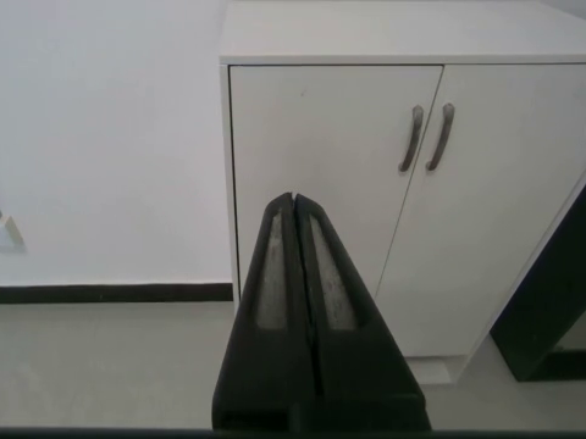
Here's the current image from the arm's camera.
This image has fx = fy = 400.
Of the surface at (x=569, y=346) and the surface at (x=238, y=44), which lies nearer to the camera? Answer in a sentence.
When the surface at (x=569, y=346) and the surface at (x=238, y=44) are compared by distance to the camera, the closer is the surface at (x=238, y=44).
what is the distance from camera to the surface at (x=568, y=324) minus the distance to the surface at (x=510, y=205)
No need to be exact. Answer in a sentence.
Measured from the camera, the surface at (x=568, y=324) sits behind the surface at (x=510, y=205) by 0.19 m.
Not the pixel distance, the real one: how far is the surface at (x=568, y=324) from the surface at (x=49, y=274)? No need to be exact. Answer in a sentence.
A straight line from the surface at (x=568, y=324) to the surface at (x=49, y=274) would be 1.22 m long.
